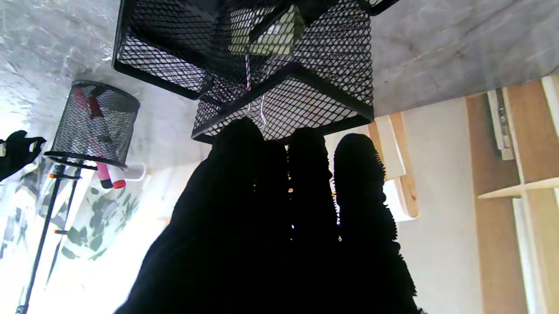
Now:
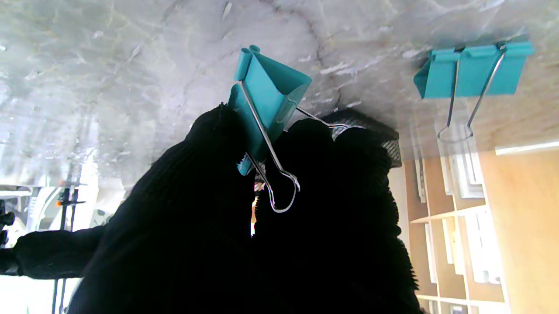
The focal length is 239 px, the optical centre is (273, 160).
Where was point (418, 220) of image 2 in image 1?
[496, 193]
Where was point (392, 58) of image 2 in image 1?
out of view
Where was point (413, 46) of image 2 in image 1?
out of view
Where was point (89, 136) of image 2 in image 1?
out of view
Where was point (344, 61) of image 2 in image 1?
out of view
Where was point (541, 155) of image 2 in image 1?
out of view
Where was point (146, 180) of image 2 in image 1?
on the gripper
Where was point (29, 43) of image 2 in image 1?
out of view
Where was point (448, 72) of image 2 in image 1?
out of view
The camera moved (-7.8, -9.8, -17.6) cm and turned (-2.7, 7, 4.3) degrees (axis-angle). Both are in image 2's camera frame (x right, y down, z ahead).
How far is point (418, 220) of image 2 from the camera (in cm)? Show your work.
Same point in image 1: (496, 193)
Lens distortion: small
Corrected for the turn = (496, 193) rotated by (2.7, -7, -4.3) degrees = (447, 165)
Shift in y = 165 - 220 = -55 px
Pixels from centre = 165 - 160 = 5 px
Depth = (focal length * move down - pixels from centre * move ahead) / shift = (239 * (-9.8) - 5 * (-17.6)) / (-55) = (-2342.2 - (-88)) / (-55) = -2254.2 / (-55) = 41.0 cm
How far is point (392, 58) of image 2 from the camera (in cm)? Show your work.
Same point in image 1: out of view, so can't triangulate
Estimated depth ≈ 14.0 cm
